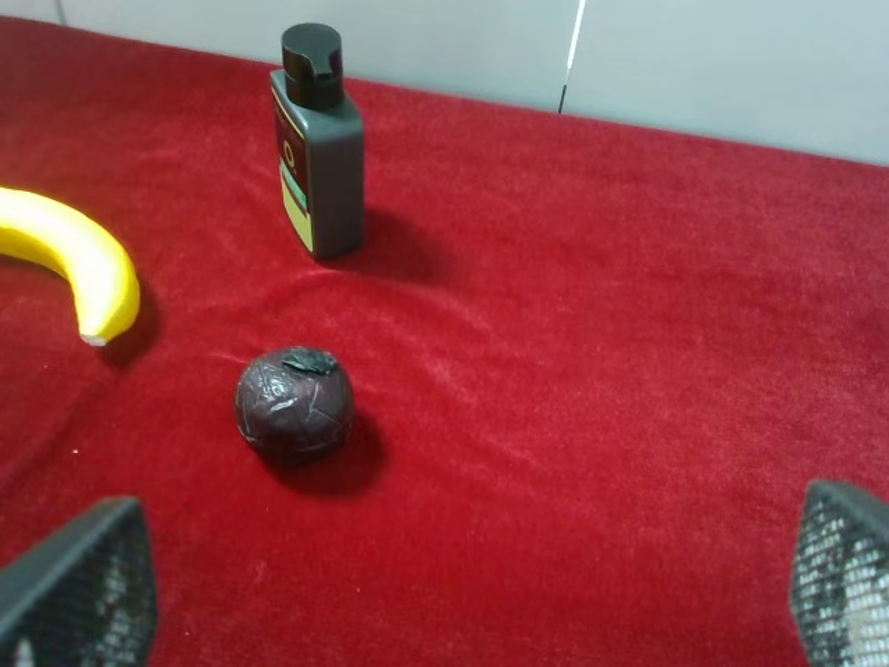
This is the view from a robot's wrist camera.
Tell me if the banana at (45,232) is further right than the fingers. no
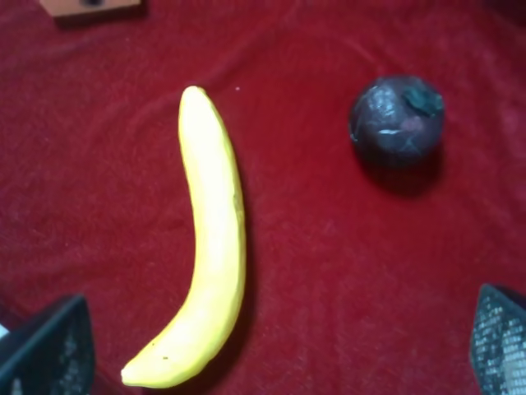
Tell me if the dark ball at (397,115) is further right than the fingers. yes
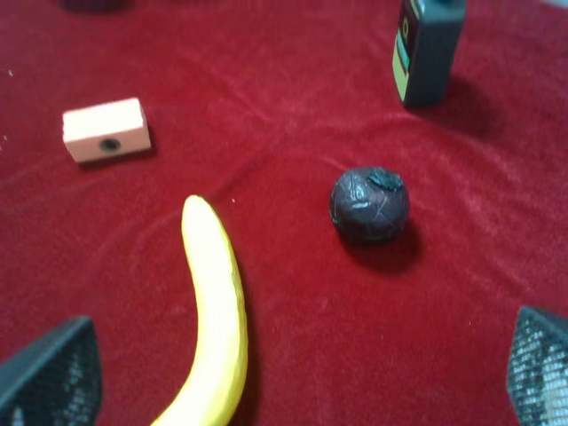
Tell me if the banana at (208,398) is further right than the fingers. no
